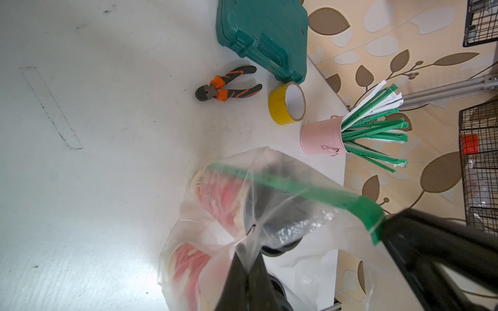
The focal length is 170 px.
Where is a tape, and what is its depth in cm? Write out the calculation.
Position in the image: (286, 99)
Edge pixels: (268, 108), (305, 99)
Apparent size = √((305 − 268)² + (108 − 99)²) = 38 px
Physical size ≈ 9.8 cm
Depth = focal length × physical size / apparent size = 170 × 9.8 / 38 = 43.8 cm
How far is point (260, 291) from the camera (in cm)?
6.4
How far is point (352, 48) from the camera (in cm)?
52.7
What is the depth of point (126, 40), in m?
0.242
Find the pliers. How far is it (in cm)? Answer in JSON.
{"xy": [206, 92], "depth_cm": 30.5}
